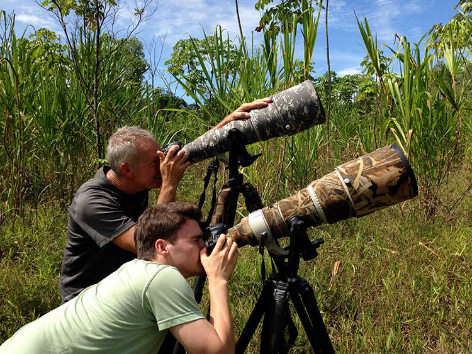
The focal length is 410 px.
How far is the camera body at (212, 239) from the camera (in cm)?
147.9
